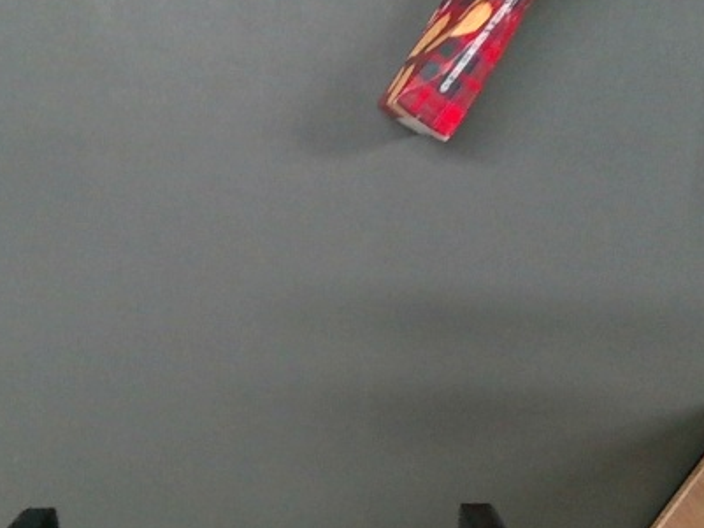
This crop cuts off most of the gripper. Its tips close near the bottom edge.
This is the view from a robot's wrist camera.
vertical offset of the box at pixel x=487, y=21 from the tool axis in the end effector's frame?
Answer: up by 0.169 meters
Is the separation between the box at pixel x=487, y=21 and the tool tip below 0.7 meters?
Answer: yes
